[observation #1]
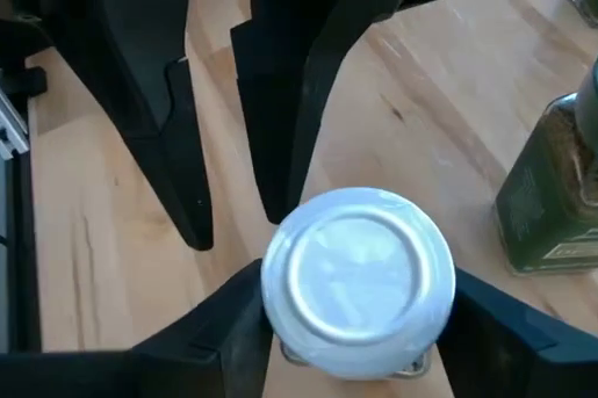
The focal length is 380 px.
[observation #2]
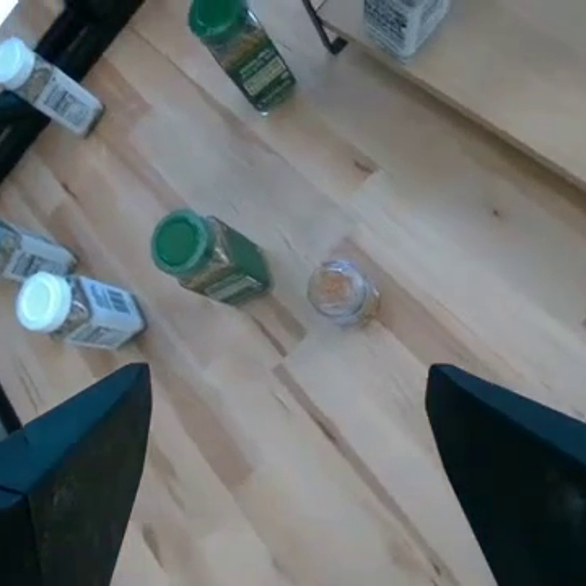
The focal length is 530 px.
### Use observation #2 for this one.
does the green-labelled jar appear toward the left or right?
Left

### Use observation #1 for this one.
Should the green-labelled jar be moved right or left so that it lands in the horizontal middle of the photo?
Left

